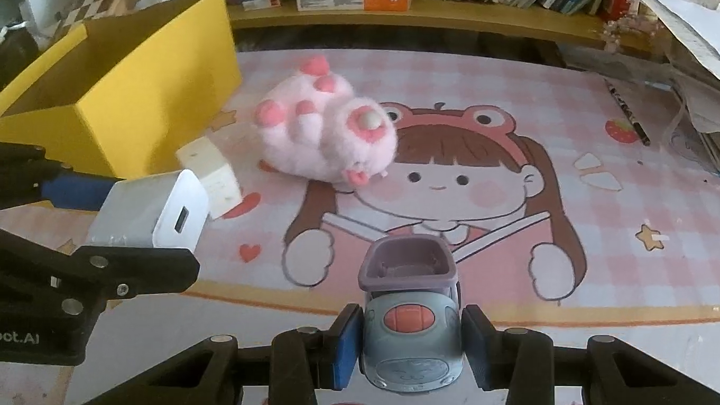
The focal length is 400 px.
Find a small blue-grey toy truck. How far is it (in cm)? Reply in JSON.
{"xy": [410, 323], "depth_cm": 12.3}
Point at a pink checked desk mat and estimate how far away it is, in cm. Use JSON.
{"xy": [624, 206], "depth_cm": 28.8}
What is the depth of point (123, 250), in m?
0.115
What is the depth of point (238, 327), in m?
0.218
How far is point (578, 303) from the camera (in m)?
0.232
